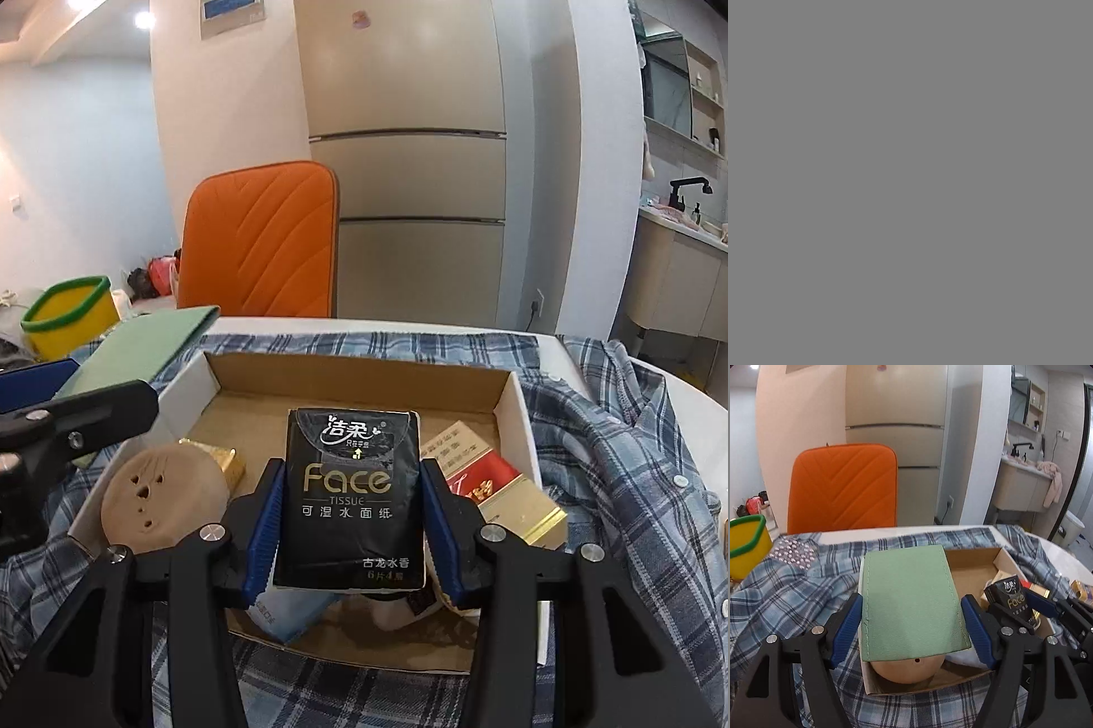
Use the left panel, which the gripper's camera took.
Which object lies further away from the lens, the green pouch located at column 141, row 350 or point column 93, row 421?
green pouch located at column 141, row 350
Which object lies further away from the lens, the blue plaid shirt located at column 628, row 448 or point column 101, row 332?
point column 101, row 332
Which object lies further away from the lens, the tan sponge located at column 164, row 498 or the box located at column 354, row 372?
box
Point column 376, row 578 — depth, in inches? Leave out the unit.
3.5
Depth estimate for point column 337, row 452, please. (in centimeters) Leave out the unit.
11.3
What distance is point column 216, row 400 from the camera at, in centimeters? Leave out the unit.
26.8
